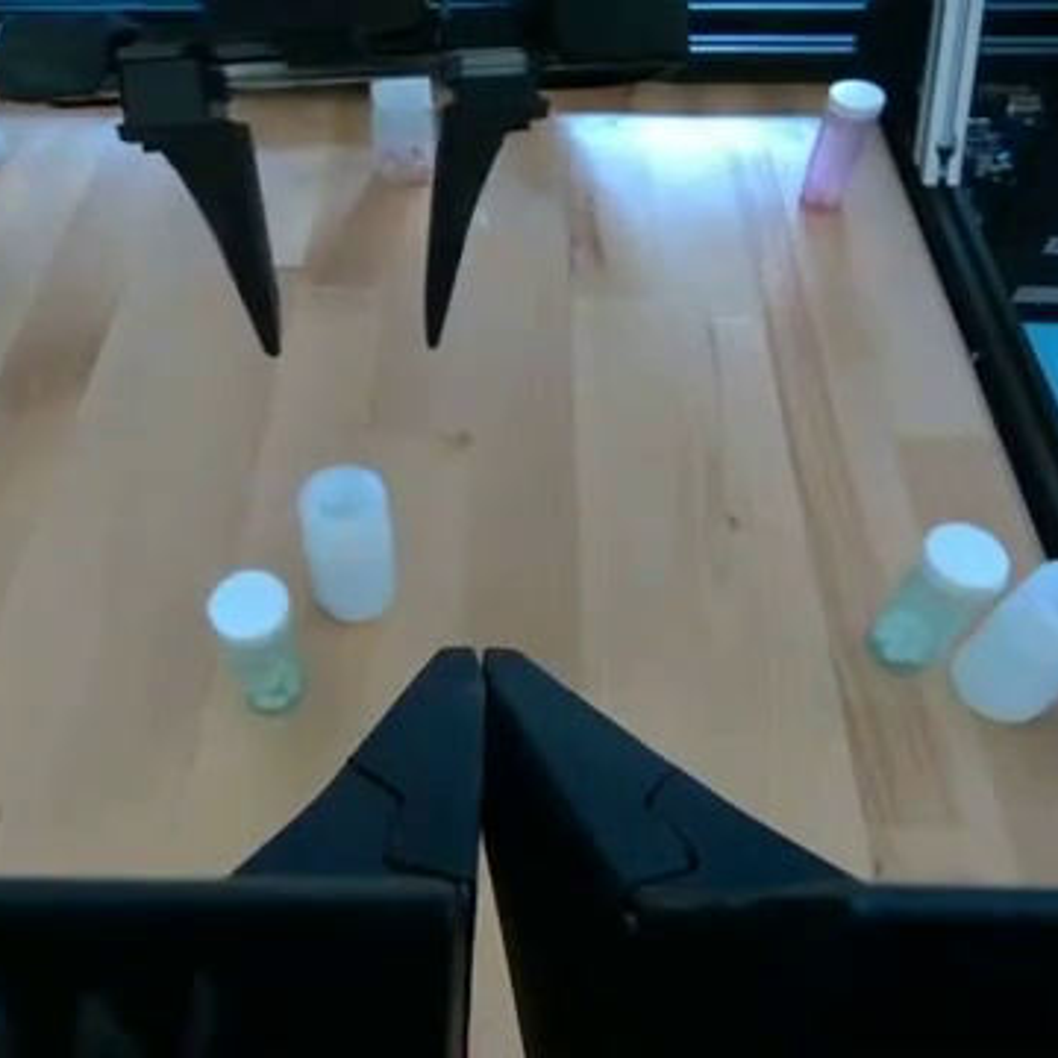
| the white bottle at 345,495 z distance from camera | 343 mm |
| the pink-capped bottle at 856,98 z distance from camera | 500 mm |
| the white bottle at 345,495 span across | 32 mm |
